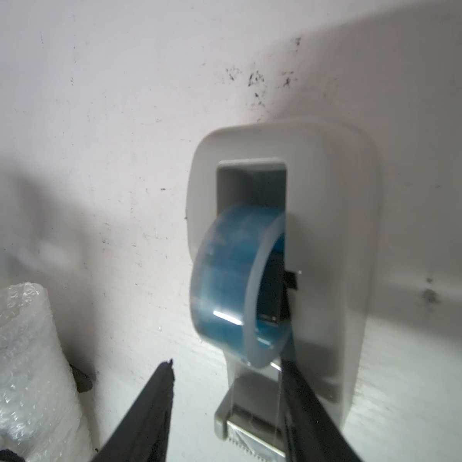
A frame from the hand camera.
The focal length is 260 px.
The lateral offset of the grey-blue tape dispenser at (311, 247) from the gripper fingertips is 0.9 inches to the right.
The up/down move of the end effector in its own frame that lines it up with the grey-blue tape dispenser at (311, 247) is 2.1 inches up.
